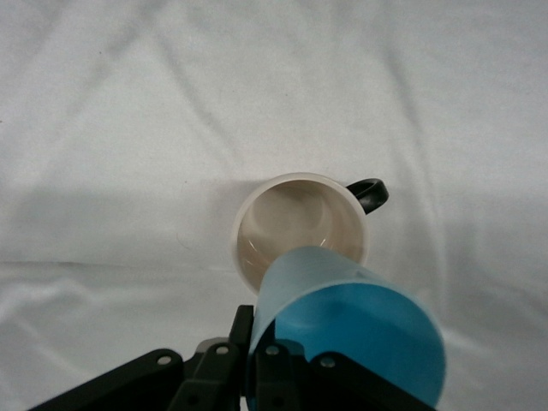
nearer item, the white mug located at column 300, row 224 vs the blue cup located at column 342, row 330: blue cup
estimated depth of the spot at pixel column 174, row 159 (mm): 296
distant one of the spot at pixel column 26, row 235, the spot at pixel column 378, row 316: spot at pixel column 26, row 235
